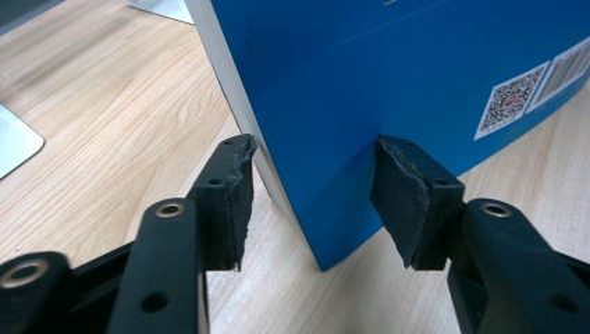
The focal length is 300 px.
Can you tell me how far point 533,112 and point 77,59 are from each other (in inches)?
13.78

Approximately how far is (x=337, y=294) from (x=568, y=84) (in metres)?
0.148

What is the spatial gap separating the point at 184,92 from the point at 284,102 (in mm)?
166

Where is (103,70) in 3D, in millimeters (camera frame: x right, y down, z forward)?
(-163, -83, 256)

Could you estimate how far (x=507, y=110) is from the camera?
13.1 cm

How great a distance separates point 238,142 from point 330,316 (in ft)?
0.249

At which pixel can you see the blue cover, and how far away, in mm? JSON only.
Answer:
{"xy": [390, 68], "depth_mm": 84}

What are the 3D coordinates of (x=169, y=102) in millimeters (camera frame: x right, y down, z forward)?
(-89, -46, 213)

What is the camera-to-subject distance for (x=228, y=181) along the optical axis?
0.077 metres

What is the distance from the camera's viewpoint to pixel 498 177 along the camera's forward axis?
0.451 feet

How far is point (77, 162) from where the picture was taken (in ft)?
0.627

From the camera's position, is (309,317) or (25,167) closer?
(309,317)

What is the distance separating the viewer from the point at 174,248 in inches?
2.37

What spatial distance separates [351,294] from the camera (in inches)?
4.72

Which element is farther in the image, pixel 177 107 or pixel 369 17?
pixel 177 107

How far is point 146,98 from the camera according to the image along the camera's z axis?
22.0cm

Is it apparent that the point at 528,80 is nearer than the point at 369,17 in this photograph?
No

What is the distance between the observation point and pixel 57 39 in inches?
12.20
